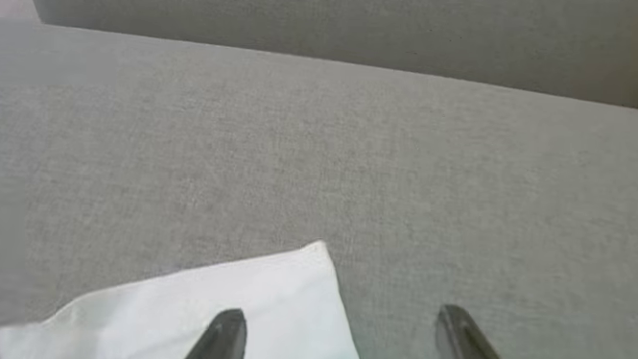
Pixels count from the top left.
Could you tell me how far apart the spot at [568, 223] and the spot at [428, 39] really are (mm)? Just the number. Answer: 228
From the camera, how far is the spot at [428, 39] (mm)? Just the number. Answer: 398
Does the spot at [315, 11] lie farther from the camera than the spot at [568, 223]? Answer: yes
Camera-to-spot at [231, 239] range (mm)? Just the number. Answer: 207
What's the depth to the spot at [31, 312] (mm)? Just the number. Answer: 190
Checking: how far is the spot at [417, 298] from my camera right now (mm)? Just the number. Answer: 189
